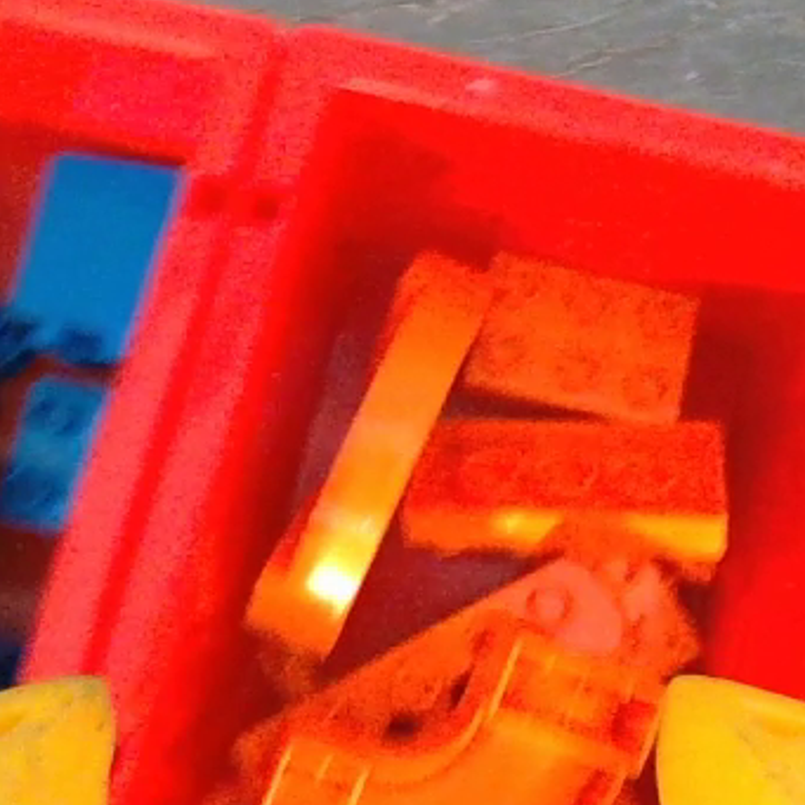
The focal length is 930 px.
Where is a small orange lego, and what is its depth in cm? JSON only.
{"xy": [572, 341], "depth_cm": 20.5}
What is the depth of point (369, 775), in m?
0.167
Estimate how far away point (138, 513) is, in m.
0.143
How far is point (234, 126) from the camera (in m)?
0.156
